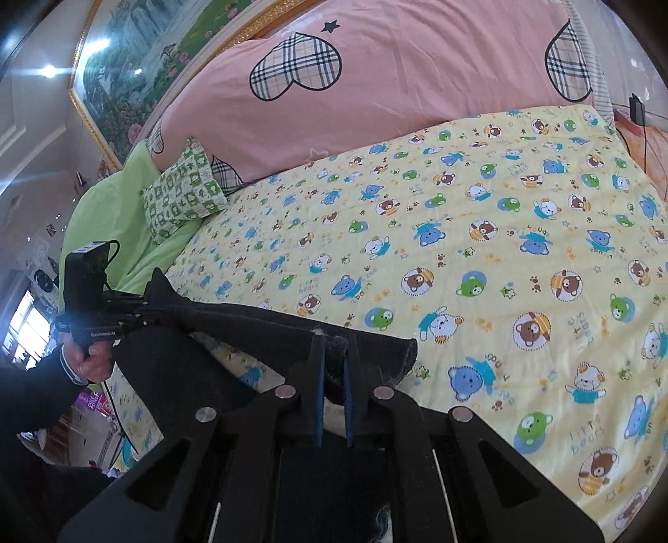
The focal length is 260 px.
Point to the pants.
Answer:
[259,326]

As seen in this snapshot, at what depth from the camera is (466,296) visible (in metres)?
0.19

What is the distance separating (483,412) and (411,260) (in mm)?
160

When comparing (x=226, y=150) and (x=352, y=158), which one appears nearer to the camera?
(x=352, y=158)

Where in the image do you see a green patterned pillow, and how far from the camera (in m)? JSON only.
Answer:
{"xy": [184, 196], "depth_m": 0.628}

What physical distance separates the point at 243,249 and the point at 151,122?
100.3 centimetres

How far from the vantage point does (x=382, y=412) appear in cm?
7.0

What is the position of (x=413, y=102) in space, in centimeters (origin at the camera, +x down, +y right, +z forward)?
(-31.5, 14.7, 37.1)

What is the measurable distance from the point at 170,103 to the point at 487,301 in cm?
119.5

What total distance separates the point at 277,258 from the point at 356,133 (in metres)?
0.29

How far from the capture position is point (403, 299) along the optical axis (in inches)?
8.72

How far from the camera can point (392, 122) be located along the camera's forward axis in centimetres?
41.1

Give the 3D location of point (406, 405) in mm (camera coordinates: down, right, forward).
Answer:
(39, 23, 69)

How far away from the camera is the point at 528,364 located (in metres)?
0.13

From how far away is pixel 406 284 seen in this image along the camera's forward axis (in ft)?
0.75

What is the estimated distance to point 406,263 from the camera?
24.7 cm

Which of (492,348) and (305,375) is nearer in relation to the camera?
(305,375)

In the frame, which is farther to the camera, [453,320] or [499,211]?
[499,211]

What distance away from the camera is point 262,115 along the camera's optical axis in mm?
477
